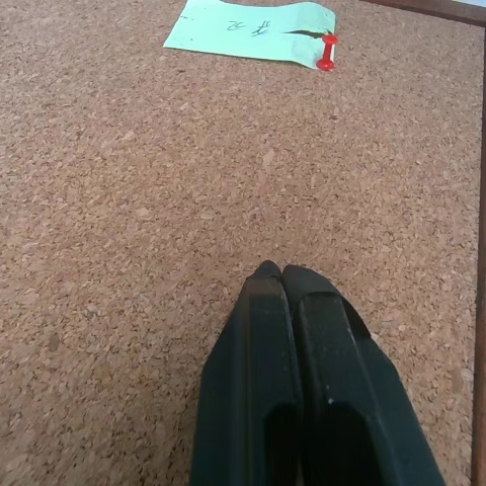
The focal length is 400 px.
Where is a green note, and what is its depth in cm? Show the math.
Pixel: (249, 29)
Edges: (179, 16), (321, 36)
Apparent size = sqrt((321 - 179)^2 + (36 - 16)^2) = 143 px
Physical size ≈ 6.8 cm
Distance from the camera = focal length * physical size / apparent size = 400 * 6.8 / 143 = 19.0 cm
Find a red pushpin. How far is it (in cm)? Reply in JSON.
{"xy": [328, 53], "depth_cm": 17.7}
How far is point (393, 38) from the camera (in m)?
0.192
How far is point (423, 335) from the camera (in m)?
0.101
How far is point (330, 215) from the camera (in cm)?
12.2
